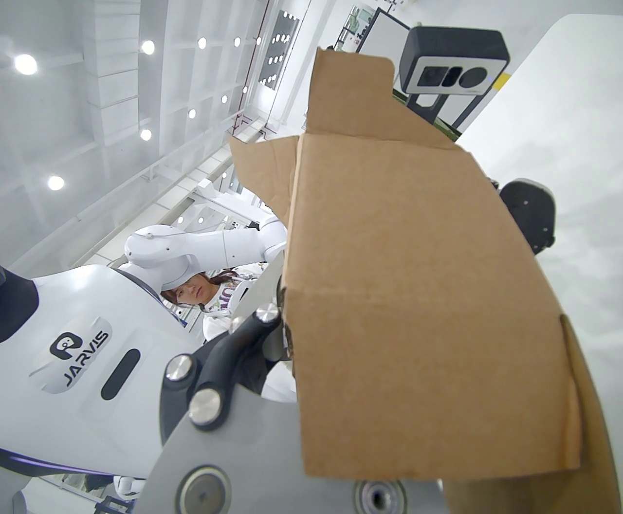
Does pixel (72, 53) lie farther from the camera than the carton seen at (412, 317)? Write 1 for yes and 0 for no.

1

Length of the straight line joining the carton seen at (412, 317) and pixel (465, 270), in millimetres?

24 mm

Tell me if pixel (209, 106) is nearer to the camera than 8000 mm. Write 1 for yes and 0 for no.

1

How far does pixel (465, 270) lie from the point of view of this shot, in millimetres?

65 mm

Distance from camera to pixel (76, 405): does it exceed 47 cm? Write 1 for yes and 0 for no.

0

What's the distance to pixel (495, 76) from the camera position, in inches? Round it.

6 in

